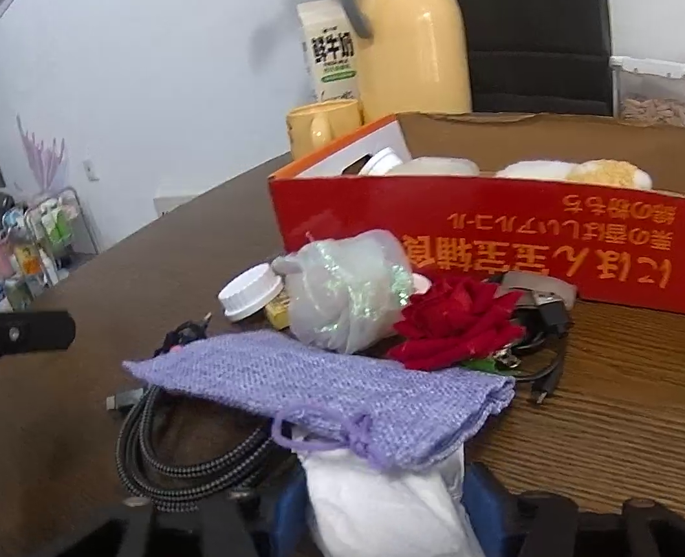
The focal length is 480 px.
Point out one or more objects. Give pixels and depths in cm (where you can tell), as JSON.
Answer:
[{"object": "clear plastic bag", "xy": [347, 293]}, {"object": "red cloth rose", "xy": [457, 322], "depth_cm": 19.3}, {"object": "red box", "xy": [544, 244], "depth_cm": 24.3}, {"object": "purple pouch", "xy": [325, 396]}, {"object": "white cap", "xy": [250, 293], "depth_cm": 28.6}, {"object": "braided cable", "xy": [182, 455]}]

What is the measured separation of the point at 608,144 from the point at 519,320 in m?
0.282

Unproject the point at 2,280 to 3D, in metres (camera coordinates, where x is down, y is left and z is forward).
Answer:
(-0.068, 1.655, 1.921)

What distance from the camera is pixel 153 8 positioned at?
41.06 inches

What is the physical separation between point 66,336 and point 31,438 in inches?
3.76

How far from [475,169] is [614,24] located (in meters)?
0.445

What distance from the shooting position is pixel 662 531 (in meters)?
0.065

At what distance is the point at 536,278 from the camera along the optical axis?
22.5 centimetres

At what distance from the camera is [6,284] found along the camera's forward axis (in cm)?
192.2

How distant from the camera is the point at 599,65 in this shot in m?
0.506

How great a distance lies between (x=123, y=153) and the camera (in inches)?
54.69

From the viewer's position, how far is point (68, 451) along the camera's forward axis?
0.731 feet

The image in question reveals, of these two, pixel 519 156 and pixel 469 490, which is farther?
pixel 519 156

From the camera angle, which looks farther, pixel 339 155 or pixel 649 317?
pixel 339 155

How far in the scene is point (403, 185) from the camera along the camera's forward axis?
0.866 ft

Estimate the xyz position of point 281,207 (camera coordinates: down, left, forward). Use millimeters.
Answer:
(-46, 40, 311)

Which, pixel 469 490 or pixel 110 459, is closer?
pixel 469 490

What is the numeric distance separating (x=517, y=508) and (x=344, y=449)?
0.049 metres
